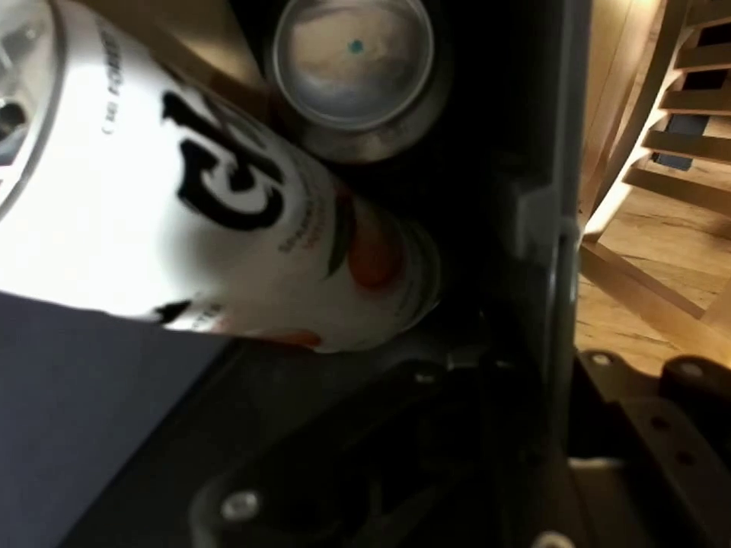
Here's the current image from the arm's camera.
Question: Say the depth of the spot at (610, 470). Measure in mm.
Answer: 92mm

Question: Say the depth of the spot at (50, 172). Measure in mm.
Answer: 98mm

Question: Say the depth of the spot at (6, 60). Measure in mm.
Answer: 103mm

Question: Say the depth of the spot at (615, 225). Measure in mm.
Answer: 1220mm

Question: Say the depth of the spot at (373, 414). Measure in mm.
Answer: 106mm

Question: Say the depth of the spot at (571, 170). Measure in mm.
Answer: 101mm

